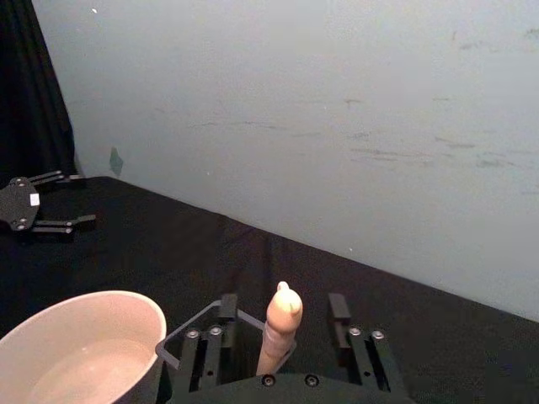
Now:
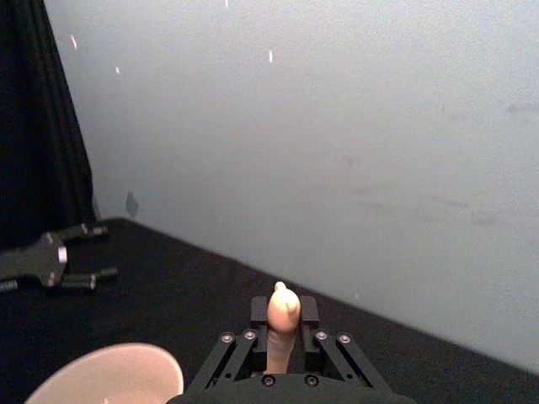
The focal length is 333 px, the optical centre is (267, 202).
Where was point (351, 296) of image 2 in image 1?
[345, 249]
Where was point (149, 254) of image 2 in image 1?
[134, 210]
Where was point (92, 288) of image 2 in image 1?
[68, 233]
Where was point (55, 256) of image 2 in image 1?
[26, 201]
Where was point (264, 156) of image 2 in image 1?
[254, 101]
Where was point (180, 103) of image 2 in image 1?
[163, 45]
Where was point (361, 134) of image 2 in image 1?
[361, 70]
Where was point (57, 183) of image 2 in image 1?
[35, 138]
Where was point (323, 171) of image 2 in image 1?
[319, 114]
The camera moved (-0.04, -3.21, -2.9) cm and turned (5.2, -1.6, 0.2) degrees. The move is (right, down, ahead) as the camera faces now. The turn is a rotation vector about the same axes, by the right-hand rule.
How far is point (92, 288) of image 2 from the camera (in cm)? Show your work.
Match in image 1: (68, 233)
Lens distortion: small
Corrected for the turn = (68, 233) rotated by (-5.2, 1.6, -0.2) degrees = (78, 264)
Disparity in y = 264 - 288 = -24 px
Pixels from centre = 264 - 202 = 62 px
Depth = (focal length * move down - pixels from centre * move ahead) / disparity = (333 * (-3.21) - 62 * (-2.9)) / (-24) = (-1068.93 - (-179.8)) / (-24) = -889.13 / (-24) = 37.0 cm
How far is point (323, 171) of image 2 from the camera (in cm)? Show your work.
Match in image 1: (319, 114)
Lens distortion: small
Corrected for the turn = (319, 114) rotated by (-5.2, 1.6, -0.2) degrees = (327, 145)
Disparity in y = 145 - 171 = -26 px
Pixels from centre = 145 - 202 = -57 px
Depth = (focal length * move down - pixels from centre * move ahead) / disparity = (333 * (-3.21) - (-57) * (-2.9)) / (-26) = (-1068.93 - 165.3) / (-26) = -1234.23 / (-26) = 47.5 cm
